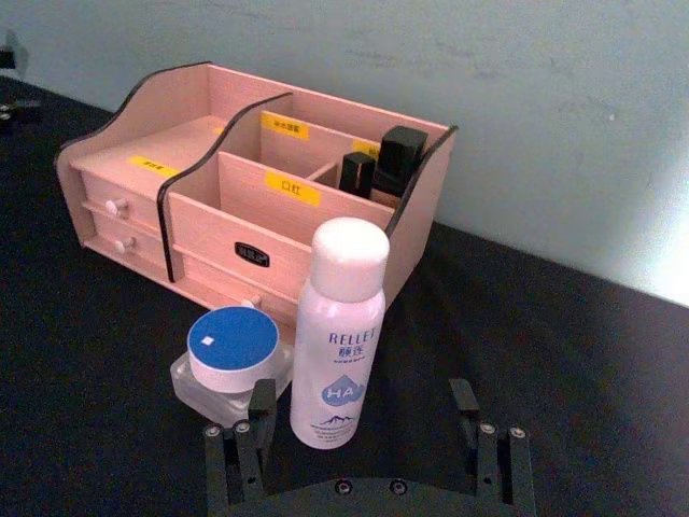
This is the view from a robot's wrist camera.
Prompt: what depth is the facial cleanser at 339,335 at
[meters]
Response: ~0.199 meters

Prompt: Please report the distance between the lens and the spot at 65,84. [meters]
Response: ~0.701 meters

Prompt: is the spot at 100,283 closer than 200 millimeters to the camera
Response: no

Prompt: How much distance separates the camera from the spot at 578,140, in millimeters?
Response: ~409 millimeters

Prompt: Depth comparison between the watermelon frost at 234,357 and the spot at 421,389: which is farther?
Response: the spot at 421,389

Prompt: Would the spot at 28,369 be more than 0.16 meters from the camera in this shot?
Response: yes

